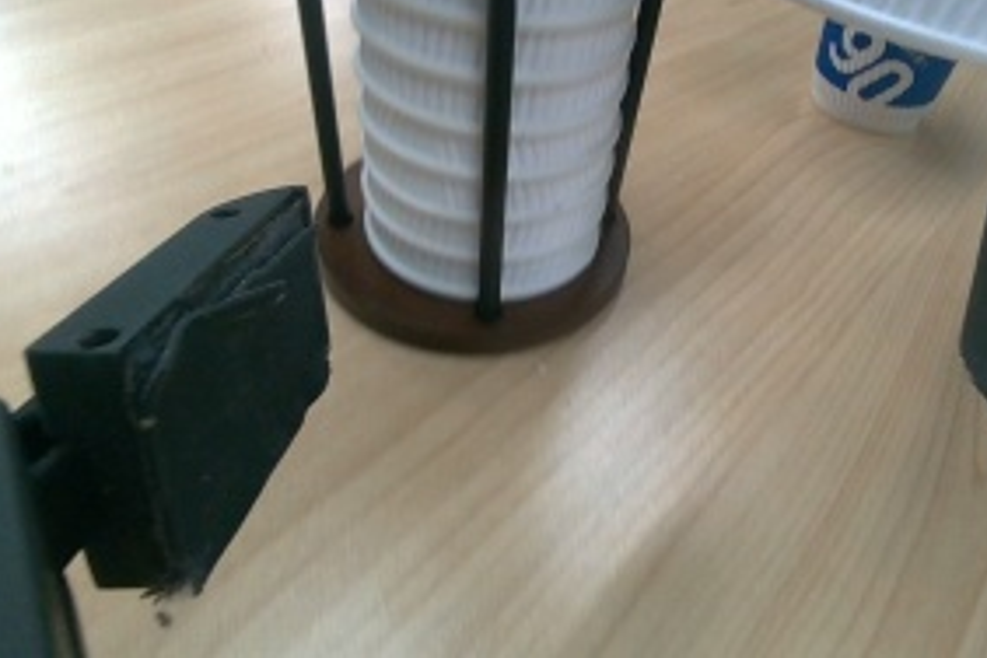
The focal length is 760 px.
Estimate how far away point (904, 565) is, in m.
0.197
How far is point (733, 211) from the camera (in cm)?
30.8
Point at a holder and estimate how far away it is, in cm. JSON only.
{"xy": [442, 323], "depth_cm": 22.6}
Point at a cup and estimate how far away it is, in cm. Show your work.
Pixel: (880, 82)
Edges: (818, 63), (933, 105)
Size in the image = sqrt((933 - 818)**2 + (105 - 63)**2) = 122 px
Physical size ~ 5.8 cm
Distance = focal length * physical size / size in the image = 760 * 5.8 / 122 = 36.1 cm
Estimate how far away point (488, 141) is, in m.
0.188
